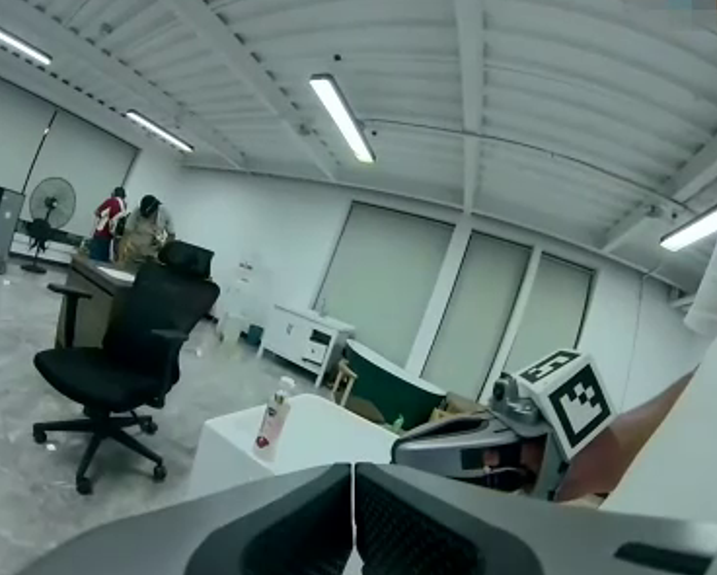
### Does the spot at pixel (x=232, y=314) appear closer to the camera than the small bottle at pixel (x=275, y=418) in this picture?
no

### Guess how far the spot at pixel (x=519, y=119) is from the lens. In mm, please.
The depth is 2076 mm.

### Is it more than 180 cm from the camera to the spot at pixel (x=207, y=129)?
yes

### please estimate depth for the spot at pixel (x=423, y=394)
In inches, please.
109.0 in from the camera.

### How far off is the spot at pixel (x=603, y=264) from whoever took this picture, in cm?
305.1 cm.

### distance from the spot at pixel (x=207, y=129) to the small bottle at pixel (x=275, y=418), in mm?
They're about 4683 mm apart.

